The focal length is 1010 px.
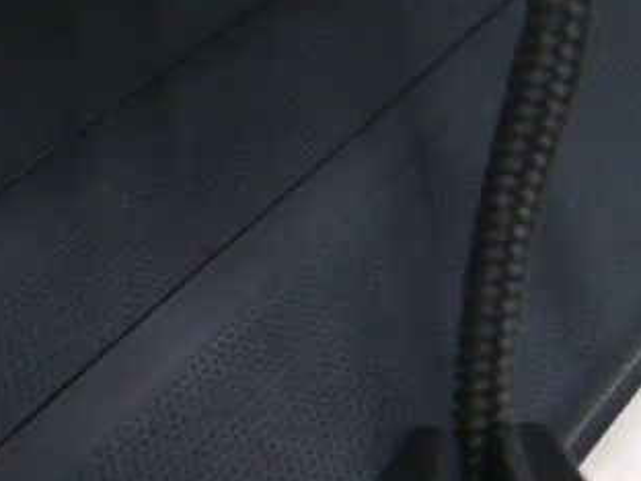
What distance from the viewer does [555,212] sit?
0.662ft

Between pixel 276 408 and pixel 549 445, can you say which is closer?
pixel 549 445

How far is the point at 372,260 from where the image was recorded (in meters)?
0.196

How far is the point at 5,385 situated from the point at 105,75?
67 mm

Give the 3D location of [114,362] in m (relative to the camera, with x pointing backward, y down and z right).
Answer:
(-0.186, 0.022, -0.036)

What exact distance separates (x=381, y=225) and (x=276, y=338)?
0.102 feet

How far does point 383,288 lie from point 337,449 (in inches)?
1.27

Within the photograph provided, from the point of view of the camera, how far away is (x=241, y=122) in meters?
0.210

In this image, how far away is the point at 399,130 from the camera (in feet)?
0.687

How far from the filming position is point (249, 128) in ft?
0.687

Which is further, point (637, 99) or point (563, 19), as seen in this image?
point (637, 99)

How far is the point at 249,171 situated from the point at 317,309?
0.107 feet

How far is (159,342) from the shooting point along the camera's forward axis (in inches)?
7.41

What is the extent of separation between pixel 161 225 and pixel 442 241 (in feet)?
0.178

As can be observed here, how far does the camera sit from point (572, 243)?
0.652ft

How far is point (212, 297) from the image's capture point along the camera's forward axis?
0.631 ft

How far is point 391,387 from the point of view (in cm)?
18.4

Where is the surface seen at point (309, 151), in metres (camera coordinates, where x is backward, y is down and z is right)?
(-0.207, -0.018, -0.002)

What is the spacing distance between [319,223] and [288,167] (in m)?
0.014

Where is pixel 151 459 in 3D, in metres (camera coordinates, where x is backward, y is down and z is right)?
(-0.178, 0.038, -0.029)
